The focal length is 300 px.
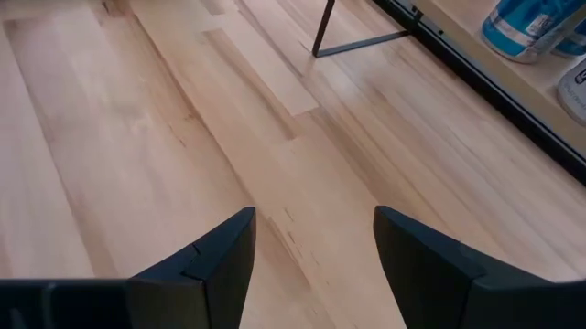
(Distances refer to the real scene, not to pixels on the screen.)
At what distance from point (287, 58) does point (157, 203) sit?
0.254 metres

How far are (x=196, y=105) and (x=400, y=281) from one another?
29.7 cm

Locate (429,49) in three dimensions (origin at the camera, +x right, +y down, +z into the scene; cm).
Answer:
(22.8, -19.2, 48.3)

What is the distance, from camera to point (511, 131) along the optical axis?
1.374 ft

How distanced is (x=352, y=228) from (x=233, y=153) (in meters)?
0.141

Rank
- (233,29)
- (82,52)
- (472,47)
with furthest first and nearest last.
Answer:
(233,29)
(82,52)
(472,47)

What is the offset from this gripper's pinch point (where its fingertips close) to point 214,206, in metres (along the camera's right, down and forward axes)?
(-0.080, 0.018, 0.164)

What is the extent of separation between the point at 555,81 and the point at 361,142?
6.94 inches

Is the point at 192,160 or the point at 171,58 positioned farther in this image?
the point at 171,58

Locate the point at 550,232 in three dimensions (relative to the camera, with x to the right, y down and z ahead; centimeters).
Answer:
(29.7, 7.5, 33.7)

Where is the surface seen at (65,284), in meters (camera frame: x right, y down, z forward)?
(-0.027, 0.014, 0.036)

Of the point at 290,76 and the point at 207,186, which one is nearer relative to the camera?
the point at 207,186

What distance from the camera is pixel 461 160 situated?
36.8 cm

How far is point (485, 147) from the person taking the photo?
0.389 m

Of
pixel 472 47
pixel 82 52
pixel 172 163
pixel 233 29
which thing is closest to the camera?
pixel 472 47

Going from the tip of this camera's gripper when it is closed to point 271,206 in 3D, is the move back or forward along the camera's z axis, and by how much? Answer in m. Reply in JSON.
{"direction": "forward", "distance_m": 0.176}

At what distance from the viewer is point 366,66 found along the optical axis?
1.407ft

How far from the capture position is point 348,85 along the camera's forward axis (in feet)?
1.309

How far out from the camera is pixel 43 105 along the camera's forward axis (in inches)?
11.51

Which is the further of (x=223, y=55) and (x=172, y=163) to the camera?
(x=223, y=55)

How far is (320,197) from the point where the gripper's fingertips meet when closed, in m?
0.192

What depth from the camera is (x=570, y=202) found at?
1.208ft

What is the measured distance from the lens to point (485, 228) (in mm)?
322

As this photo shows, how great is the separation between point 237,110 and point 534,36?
0.267m

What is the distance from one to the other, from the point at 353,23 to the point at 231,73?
241 mm

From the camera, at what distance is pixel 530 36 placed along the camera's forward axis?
0.210 metres

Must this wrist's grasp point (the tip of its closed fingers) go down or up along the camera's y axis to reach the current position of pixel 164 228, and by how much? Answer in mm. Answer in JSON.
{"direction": "down", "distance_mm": 34}
